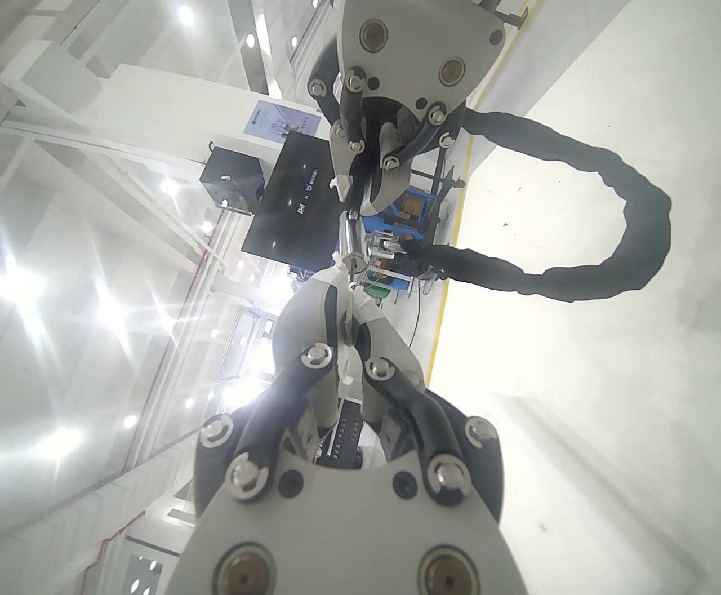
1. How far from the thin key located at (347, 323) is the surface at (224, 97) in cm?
Around 467.5 centimeters
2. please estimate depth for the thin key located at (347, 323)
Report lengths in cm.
Around 12.0 centimeters
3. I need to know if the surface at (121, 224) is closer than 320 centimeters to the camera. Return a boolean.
False
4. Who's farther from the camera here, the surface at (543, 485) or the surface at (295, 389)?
The surface at (543, 485)
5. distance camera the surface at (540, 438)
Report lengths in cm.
Around 30.4 centimeters
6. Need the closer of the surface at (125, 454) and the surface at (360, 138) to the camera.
The surface at (360, 138)
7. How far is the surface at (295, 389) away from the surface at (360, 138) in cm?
Around 13.6 centimeters
